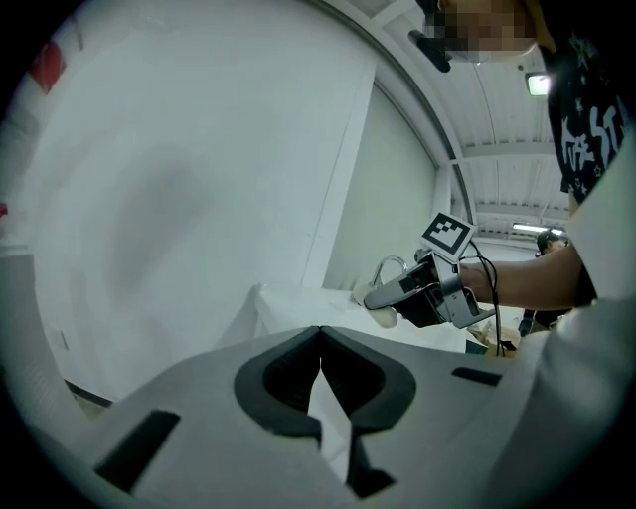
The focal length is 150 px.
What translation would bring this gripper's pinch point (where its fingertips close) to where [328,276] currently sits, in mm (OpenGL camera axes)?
(45, -69, -666)

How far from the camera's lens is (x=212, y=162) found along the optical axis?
33.1cm

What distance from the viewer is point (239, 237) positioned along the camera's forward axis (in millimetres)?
405

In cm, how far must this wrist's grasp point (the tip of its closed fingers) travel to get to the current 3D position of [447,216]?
22.1

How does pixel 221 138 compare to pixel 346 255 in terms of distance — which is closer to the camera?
pixel 221 138

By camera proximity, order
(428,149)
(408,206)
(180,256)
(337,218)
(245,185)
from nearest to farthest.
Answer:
1. (180,256)
2. (245,185)
3. (337,218)
4. (408,206)
5. (428,149)

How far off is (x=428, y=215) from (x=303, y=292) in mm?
1879

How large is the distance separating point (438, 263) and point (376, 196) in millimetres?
893

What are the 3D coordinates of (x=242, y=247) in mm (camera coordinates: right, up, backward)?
(-221, 19, -412)

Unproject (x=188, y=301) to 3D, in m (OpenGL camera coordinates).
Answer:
(-0.370, -0.137, -0.337)

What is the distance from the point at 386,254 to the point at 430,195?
1.301 metres

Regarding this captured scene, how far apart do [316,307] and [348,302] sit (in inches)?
6.88

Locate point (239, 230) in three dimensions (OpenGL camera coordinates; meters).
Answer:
(-0.226, 0.068, -0.402)

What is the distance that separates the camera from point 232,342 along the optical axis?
417mm

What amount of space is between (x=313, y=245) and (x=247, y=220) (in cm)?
23.9

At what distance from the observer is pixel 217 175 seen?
0.345 meters

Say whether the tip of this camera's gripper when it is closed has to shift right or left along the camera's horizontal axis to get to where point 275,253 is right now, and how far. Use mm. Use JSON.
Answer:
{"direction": "left", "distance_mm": 144}

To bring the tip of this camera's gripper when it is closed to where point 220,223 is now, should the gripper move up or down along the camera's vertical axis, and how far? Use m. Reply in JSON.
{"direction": "up", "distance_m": 0.138}

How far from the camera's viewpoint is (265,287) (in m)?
0.441

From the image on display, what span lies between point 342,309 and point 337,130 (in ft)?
2.432

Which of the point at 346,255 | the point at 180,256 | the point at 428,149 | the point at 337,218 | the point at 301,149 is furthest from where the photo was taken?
the point at 428,149

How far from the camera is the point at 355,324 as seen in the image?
0.471 meters

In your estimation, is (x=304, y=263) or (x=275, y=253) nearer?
(x=275, y=253)

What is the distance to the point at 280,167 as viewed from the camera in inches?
17.31

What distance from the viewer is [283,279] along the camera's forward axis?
1.619 feet

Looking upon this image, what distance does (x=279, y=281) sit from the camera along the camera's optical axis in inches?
19.13

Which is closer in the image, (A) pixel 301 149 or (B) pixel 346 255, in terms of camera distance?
(A) pixel 301 149
